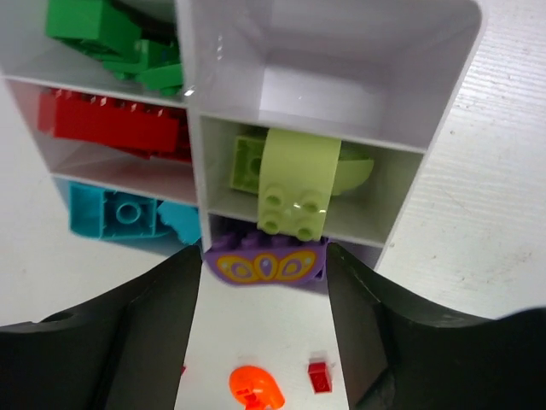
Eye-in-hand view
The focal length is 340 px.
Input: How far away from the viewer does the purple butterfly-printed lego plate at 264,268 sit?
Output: About 17.1 cm.
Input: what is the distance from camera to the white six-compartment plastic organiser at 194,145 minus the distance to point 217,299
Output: About -15.0 cm.
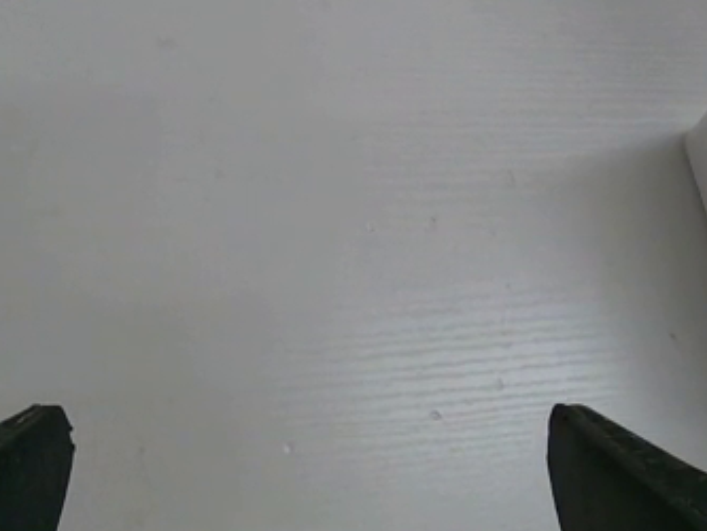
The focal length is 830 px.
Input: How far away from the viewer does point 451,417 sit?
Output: About 26.6 cm.
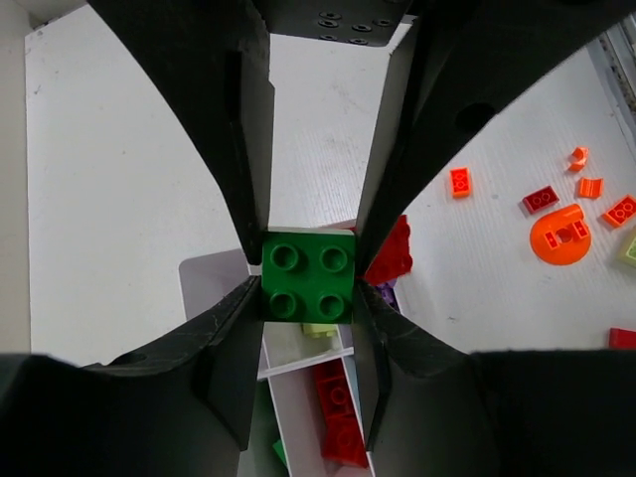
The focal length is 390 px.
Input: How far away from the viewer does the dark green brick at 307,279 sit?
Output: About 13.1 cm.
